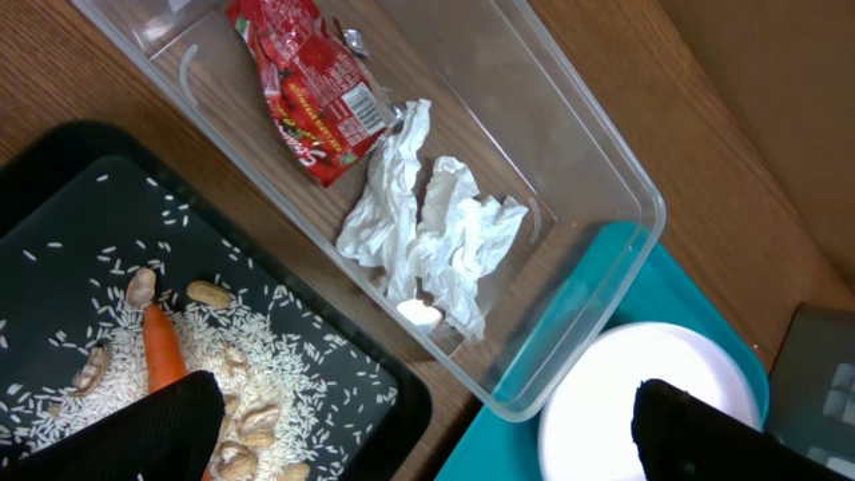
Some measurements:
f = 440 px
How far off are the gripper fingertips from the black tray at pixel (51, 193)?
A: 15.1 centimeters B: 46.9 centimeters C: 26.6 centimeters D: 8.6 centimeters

C

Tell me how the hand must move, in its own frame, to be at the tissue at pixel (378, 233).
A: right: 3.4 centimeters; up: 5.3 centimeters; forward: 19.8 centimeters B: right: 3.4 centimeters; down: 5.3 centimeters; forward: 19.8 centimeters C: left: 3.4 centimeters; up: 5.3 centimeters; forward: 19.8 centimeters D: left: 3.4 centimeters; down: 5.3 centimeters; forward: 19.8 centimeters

D

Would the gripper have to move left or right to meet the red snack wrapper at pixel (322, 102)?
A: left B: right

A

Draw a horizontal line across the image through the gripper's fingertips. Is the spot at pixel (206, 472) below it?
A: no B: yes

B

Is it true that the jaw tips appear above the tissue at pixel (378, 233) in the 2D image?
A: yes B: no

B

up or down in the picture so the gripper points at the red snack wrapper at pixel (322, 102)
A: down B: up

B

